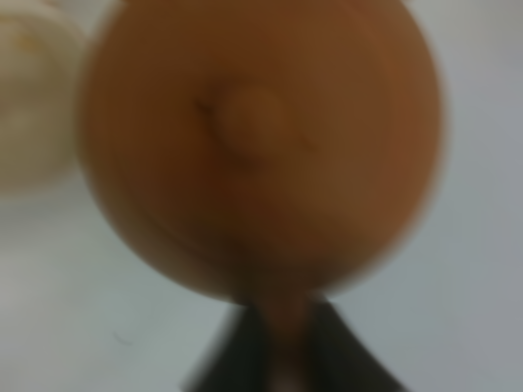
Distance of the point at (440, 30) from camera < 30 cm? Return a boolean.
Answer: false
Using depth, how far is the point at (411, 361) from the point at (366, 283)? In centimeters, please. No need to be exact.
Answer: 8 cm
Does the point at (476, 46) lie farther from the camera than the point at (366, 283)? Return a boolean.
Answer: false
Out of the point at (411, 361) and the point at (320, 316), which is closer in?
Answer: That would be the point at (320, 316).
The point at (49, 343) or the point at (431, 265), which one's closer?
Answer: The point at (49, 343) is nearer.
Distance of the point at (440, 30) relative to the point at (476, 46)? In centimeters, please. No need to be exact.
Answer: Close to 3 cm.
